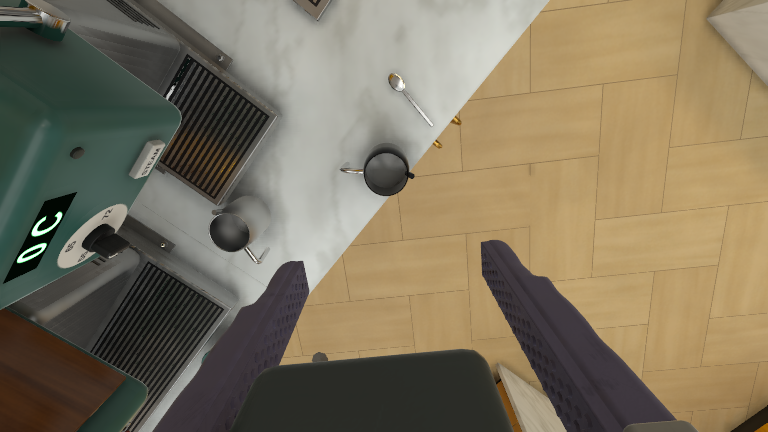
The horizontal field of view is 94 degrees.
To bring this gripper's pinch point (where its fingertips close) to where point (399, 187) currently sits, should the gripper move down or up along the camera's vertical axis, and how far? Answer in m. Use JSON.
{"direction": "up", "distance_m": 0.075}

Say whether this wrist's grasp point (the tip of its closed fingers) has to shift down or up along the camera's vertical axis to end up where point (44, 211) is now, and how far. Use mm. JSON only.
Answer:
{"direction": "up", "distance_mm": 27}

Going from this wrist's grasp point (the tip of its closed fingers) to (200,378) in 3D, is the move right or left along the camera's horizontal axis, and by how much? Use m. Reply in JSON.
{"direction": "left", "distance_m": 0.053}

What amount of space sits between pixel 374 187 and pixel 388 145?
3.16 inches

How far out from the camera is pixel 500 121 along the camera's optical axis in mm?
1548

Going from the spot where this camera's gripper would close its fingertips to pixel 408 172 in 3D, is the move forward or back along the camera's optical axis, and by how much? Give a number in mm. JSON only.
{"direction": "forward", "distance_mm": 440}

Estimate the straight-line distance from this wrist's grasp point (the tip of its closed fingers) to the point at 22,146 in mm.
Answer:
262

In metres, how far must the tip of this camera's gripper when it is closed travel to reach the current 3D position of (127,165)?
0.315

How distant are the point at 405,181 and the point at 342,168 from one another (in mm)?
112

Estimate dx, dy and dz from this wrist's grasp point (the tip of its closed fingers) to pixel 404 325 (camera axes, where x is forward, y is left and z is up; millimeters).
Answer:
(1696, -102, -543)

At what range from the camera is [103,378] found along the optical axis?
0.492 m

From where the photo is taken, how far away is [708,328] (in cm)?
184.4

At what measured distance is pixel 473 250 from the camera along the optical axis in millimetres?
1731

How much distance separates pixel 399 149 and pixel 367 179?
80 millimetres

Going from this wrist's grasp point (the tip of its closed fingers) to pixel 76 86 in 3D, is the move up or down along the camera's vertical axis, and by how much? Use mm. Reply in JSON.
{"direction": "up", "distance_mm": 125}

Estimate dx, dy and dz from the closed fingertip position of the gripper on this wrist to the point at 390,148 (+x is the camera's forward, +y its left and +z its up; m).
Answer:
(0.459, -0.007, 0.141)

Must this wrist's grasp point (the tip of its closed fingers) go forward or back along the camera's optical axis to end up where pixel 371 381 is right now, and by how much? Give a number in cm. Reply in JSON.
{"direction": "back", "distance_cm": 12.3}

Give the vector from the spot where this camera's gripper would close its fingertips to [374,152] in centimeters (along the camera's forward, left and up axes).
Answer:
(45.2, 2.0, 13.3)

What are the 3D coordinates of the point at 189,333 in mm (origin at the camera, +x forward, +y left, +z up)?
(779, 422, -255)

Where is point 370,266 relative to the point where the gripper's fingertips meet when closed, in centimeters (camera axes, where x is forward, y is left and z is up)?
(159.7, 7.0, -22.4)
